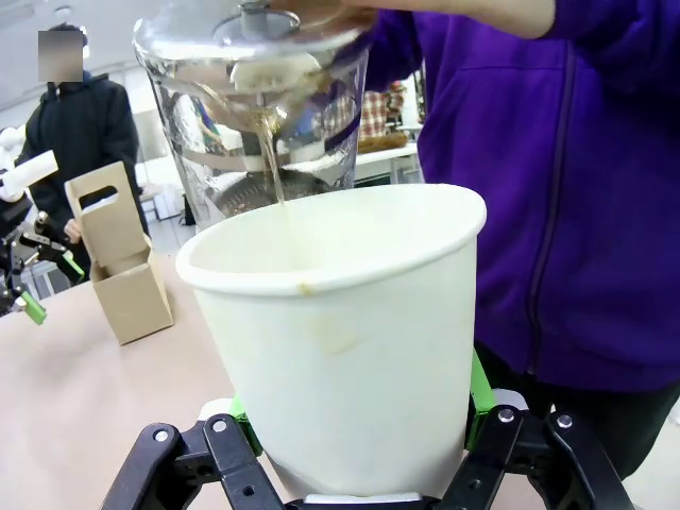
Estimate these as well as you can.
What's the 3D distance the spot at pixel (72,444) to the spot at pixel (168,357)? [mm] About 159 mm.
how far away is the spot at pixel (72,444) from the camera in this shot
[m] About 0.280 m.
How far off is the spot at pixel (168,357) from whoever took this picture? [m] About 0.413 m.
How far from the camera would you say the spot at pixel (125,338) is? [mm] About 453 mm.
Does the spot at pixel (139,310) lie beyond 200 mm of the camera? Yep.
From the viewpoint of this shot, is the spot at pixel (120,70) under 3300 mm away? Nope.
